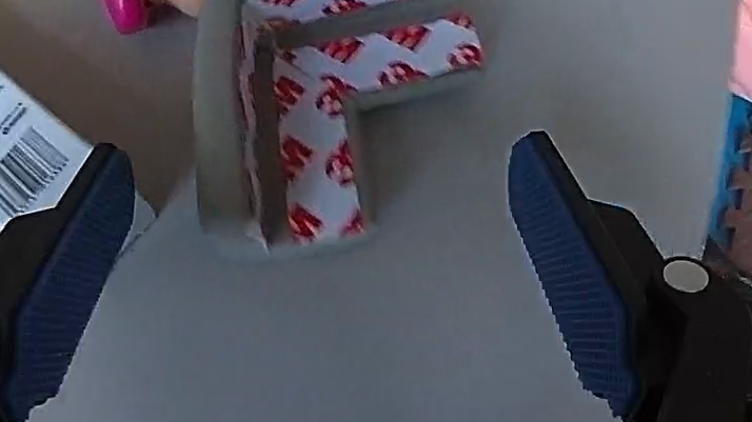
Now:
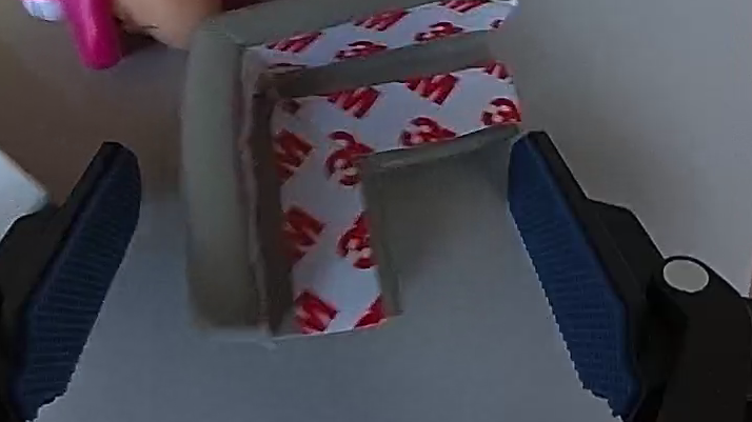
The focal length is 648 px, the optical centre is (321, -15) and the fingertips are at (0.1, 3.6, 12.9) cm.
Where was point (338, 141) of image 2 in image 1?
[327, 82]
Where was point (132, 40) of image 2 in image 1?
[155, 10]
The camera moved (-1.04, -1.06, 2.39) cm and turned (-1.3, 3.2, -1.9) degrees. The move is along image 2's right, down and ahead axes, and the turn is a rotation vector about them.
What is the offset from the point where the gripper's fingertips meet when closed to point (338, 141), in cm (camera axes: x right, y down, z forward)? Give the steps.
Match in image 1: (327, 82)
Lens distortion: small
Without the rotation = (327, 82) rotated by (1.3, -3.2, 1.9) degrees = (288, 67)
Shift in y = 67 - 141 = -74 px
Pixels from centre = 67 - (-15) = 82 px
Depth = (focal length · move down - pixels from centre · move ahead) / shift = (648 · (-1.06) - 82 · 2.39) / (-74) = (-686.88 - 195.98) / (-74) = -882.86 / (-74) = 11.9 cm
Right of the camera = (x - centre x) · depth / focal length = (338 - 321) · 11.9 / 648 = 0.3 cm
Down from the camera = (y - centre y) · depth / focal length = (141 - (-15)) · 11.9 / 648 = 2.9 cm
From the fingertips = (right, down, depth) - fingertips = (0.3, 2.9, 11.9) - (0.1, 3.6, 12.9) = (0.2, -0.7, -1.0) cm
Is that point where the fingertips would close? yes
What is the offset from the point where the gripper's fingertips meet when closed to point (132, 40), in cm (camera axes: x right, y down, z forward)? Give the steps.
Match in image 1: (155, 10)
Lens distortion: small
Without the rotation = (155, 10) rotated by (1.3, -3.2, 1.9) degrees = (115, -11)
Shift in y = -11 - 40 = -51 px
Pixels from centre = -11 - (-15) = 4 px
Depth = (focal length · move down - pixels from centre · move ahead) / shift = (648 · (-1.06) - 4 · 2.39) / (-51) = (-686.88 - 9.56) / (-51) = -696.44 / (-51) = 13.7 cm
Right of the camera = (x - centre x) · depth / focal length = (132 - 321) · 13.7 / 648 = -4.0 cm
Down from the camera = (y - centre y) · depth / focal length = (40 - (-15)) · 13.7 / 648 = 1.2 cm
From the fingertips = (right, down, depth) - fingertips = (-4.0, 1.2, 13.7) - (0.1, 3.6, 12.9) = (-4.1, -2.4, 0.8) cm
Is that point where the fingertips would close? no
